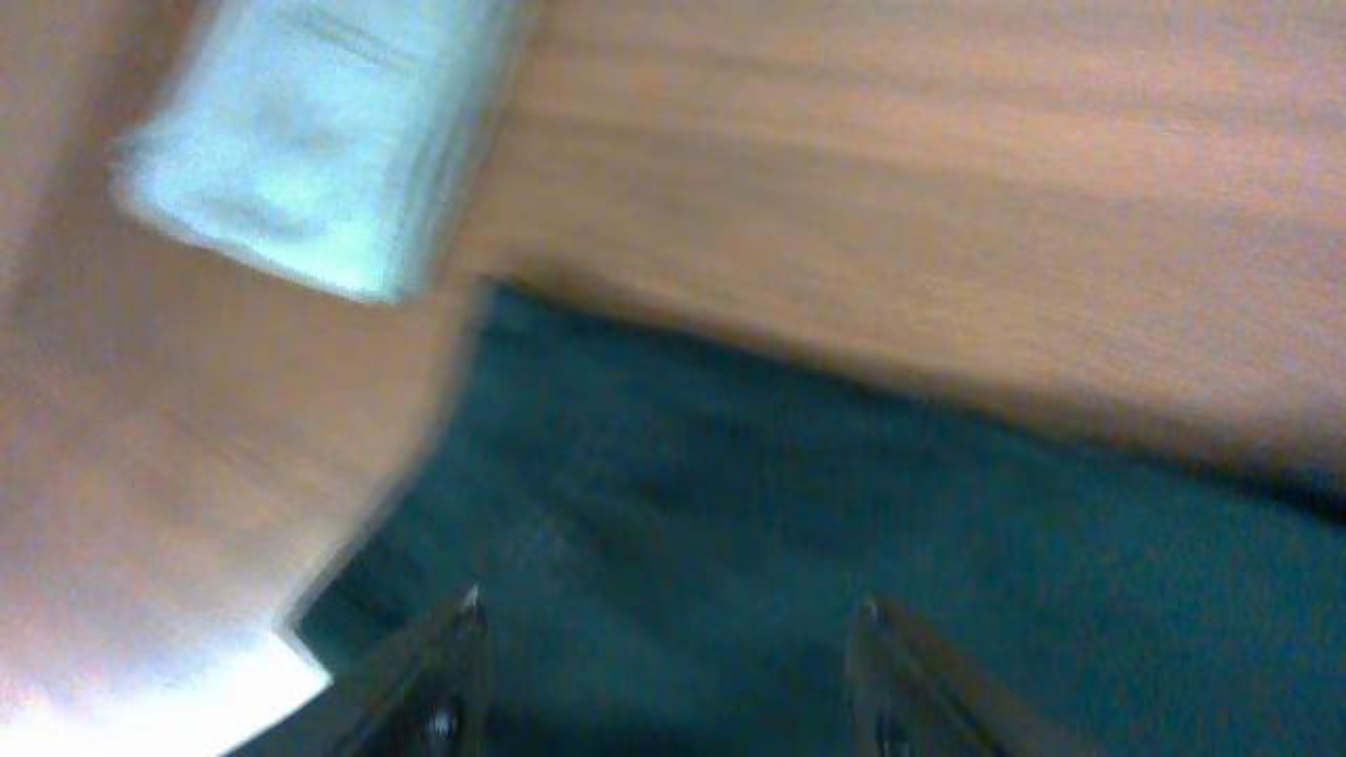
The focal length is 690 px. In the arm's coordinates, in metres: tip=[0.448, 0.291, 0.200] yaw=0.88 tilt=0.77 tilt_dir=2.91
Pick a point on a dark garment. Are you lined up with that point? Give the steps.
Dark garment: pixel (676, 493)
Where the gripper would land if lowered straight down: (865, 575)
Error right in the image ≈ -0.083 m
Error up in the image ≈ 0.035 m
Image right, in the arm's axes = (cos(yaw), sin(yaw)) = (cos(0.88), sin(0.88)) = (0.637, 0.771)
Image up, in the arm's axes = (-sin(yaw), cos(yaw)) = (-0.771, 0.637)
Move = error right × image right + error up × image up = -0.083 × (0.637, 0.771) + 0.035 × (-0.771, 0.637) = (-0.080, -0.042) m
Goal = tip + move = (0.448, 0.291) + (-0.080, -0.042) = (0.368, 0.249) m
Length of the move = √((-0.080)² + (-0.042)²) = 0.090 m
Lined up (within 0.02 m)? 0.090 ≥ 0.02, so no
